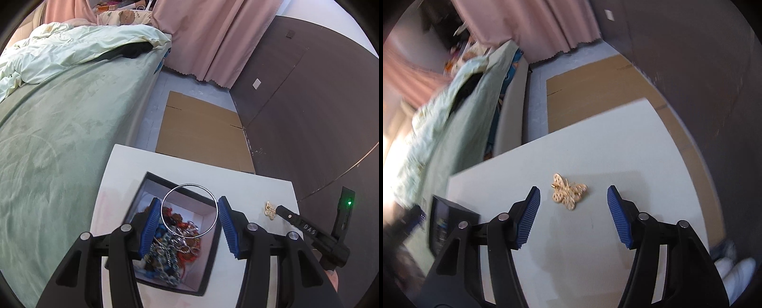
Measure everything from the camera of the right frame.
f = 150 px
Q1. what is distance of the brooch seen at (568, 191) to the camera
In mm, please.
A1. Estimated at 149 mm.

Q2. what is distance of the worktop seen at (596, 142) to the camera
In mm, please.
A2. Estimated at 167 mm.

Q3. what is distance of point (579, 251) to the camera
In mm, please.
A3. Estimated at 119 mm.

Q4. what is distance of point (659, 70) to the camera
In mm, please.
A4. Estimated at 562 mm.

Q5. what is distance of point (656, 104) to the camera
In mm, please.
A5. Estimated at 659 mm.

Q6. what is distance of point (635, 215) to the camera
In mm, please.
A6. Estimated at 72 mm.

